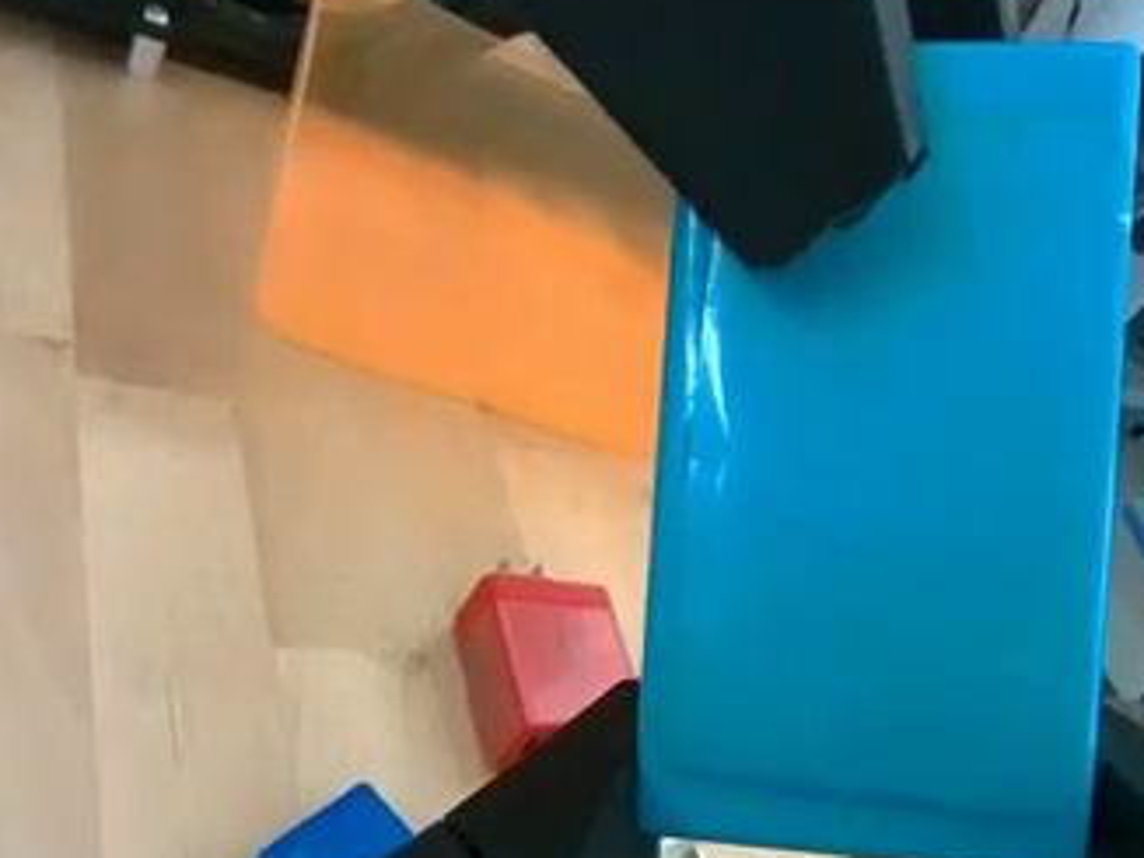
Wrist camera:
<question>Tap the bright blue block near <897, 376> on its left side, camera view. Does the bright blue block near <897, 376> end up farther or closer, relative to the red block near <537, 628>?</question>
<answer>Farther.</answer>
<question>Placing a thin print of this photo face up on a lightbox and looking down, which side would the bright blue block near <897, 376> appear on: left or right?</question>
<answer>Right.</answer>
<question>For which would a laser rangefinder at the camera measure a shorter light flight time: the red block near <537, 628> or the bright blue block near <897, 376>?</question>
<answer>The bright blue block.</answer>
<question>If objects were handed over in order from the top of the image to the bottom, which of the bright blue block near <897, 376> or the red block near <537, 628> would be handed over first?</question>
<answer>The bright blue block.</answer>
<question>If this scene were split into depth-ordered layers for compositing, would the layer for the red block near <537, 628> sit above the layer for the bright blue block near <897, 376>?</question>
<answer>No.</answer>
